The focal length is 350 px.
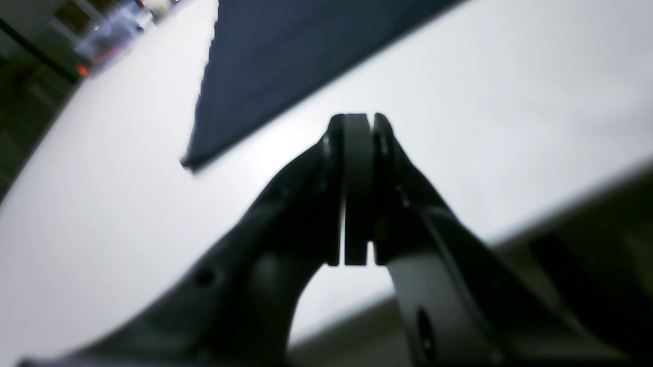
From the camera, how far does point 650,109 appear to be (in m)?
0.129

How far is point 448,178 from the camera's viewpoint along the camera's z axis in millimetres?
169

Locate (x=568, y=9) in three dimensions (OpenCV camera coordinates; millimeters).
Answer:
(138, -100, 183)

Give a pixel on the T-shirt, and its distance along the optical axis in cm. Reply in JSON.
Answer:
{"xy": [325, 18], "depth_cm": 36.2}

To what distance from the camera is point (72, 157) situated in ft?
1.999

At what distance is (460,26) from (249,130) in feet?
0.629

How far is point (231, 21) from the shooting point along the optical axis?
561 mm

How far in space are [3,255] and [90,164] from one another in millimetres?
166

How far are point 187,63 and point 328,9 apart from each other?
295 mm

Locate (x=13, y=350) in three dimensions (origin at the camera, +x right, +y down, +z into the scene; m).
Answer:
(-0.284, 0.151, 0.343)

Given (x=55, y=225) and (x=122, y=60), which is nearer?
(x=55, y=225)

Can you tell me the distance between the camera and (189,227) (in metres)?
0.283

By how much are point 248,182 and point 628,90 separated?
0.233 m

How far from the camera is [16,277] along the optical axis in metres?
0.446

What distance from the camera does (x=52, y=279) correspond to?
15.00 inches

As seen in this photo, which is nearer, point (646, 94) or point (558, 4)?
point (646, 94)

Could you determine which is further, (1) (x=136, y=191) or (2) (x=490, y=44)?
(1) (x=136, y=191)

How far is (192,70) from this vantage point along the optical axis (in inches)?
20.81
